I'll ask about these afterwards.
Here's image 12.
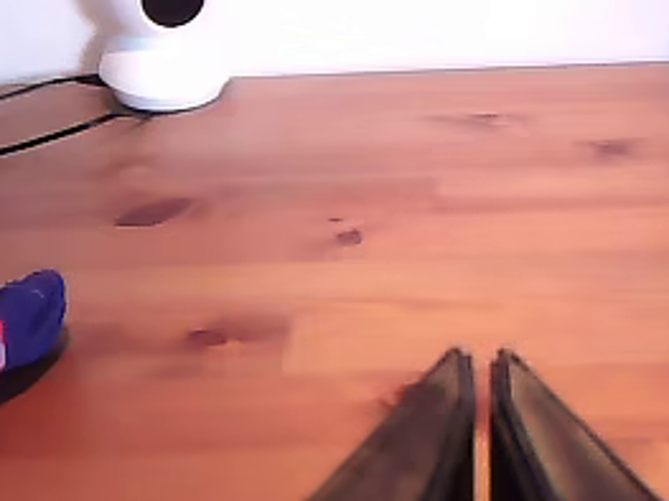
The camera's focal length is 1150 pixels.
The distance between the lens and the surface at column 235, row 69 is 92.8 cm.
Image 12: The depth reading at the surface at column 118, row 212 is 72.3 cm.
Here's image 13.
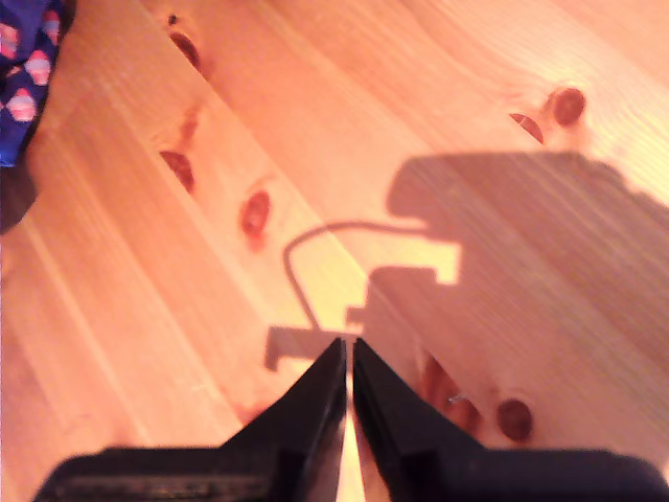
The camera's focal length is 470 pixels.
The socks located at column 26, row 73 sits 29.9 cm from the camera.
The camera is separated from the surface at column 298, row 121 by 24.3 cm.
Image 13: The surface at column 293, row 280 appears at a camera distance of 23.1 cm.
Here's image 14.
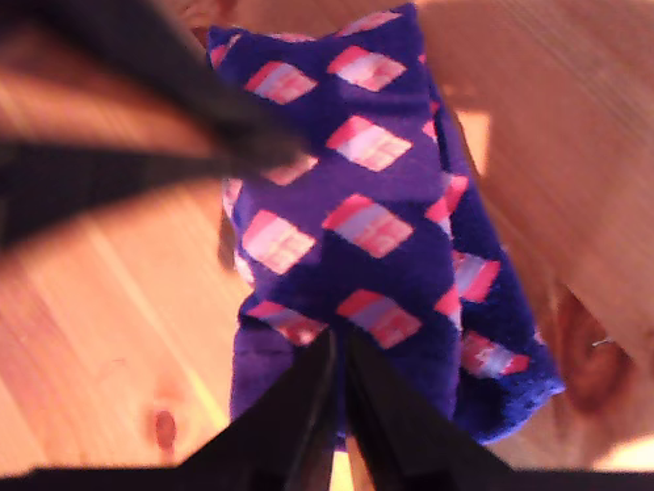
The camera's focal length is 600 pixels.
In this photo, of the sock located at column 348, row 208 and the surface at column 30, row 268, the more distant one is the surface at column 30, row 268.
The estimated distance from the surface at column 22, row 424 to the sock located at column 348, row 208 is 22.1 cm.
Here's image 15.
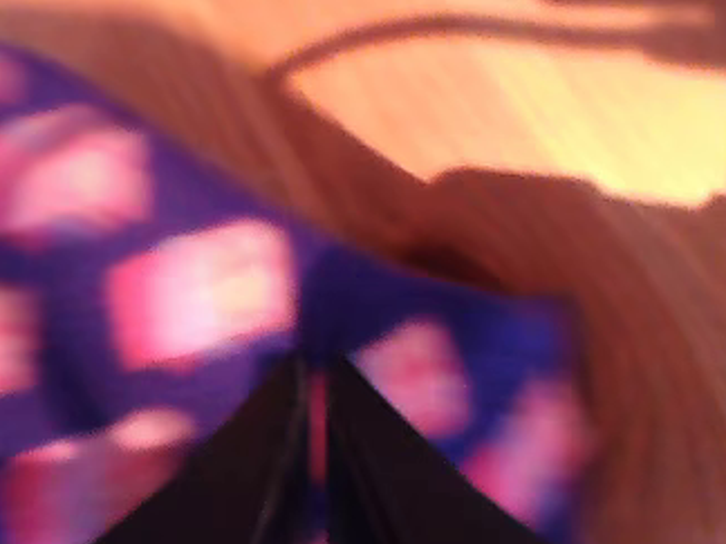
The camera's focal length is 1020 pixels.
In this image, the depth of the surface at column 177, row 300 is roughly 13.5 cm.
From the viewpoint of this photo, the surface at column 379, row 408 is 11.5 cm away.
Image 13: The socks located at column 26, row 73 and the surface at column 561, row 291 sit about 33.0 cm from each other.
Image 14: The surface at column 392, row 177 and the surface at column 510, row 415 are 8.1 cm apart.
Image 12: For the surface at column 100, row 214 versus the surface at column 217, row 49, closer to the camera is the surface at column 100, row 214.
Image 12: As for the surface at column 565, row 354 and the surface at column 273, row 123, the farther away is the surface at column 273, row 123.
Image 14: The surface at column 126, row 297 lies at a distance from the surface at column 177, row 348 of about 3.5 cm.
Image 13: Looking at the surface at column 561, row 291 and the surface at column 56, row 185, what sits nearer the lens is the surface at column 561, row 291.
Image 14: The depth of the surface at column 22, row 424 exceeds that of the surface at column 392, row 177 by 12.4 cm.
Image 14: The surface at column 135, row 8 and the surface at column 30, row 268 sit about 22.0 cm from each other.
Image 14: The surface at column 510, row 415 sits 18.4 cm from the camera.
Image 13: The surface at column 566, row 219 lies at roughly 19.5 cm from the camera.
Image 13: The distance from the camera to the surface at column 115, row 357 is 25.9 cm.
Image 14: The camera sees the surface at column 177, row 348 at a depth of 26.2 cm.
